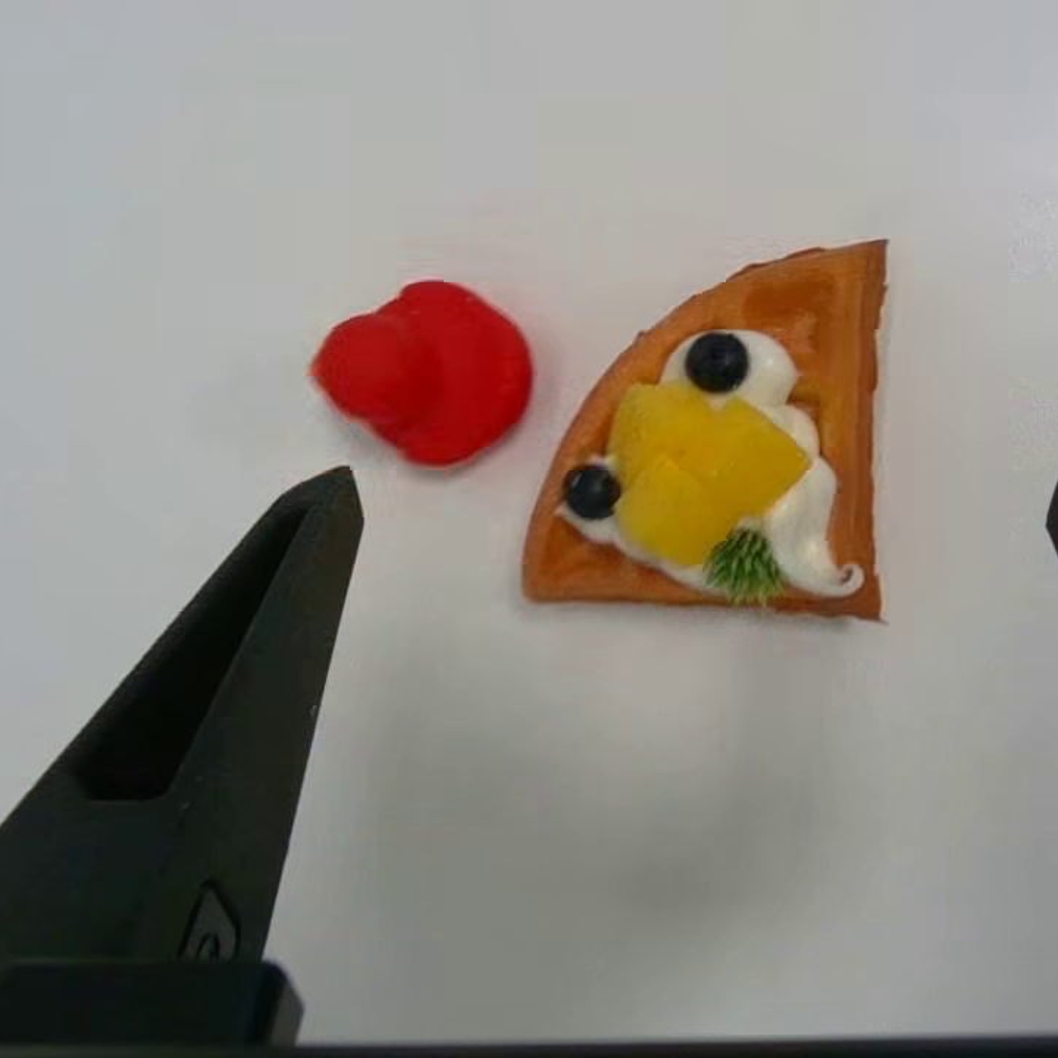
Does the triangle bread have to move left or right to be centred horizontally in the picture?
left

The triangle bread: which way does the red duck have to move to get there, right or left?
right

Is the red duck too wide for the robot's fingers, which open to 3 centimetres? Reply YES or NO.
YES

